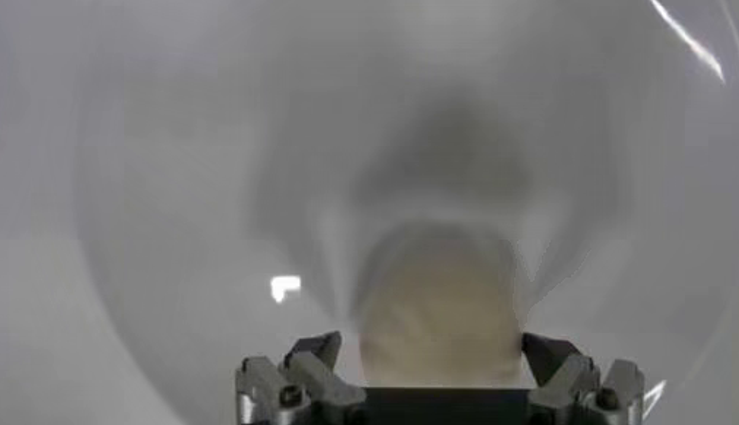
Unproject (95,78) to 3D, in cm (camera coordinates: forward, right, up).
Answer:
(21.3, -11.5, 5.6)

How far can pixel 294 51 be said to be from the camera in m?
0.226

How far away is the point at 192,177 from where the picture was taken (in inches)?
9.01

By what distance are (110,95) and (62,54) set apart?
44 mm

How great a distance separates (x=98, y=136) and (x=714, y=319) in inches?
12.24

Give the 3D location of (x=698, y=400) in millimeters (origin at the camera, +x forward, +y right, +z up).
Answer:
(249, 185, -106)

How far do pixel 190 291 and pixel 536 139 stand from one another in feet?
0.600

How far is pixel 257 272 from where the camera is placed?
23.5 cm

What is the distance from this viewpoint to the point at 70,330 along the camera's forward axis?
246 mm

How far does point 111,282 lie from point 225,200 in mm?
61

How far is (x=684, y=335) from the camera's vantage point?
0.774 feet

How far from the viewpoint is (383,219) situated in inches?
9.26

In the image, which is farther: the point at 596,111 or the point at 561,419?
the point at 596,111

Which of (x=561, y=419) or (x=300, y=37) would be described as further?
(x=300, y=37)

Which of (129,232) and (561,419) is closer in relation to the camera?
(561,419)

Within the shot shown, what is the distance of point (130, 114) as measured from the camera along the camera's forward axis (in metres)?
0.219

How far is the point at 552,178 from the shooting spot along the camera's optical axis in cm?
23.5

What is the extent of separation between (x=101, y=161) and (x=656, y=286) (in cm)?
27.4

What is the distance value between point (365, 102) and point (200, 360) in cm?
14.6

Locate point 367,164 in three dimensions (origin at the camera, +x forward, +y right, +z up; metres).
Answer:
(0.233, 0.000, 0.023)

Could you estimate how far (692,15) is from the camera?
21.3 cm
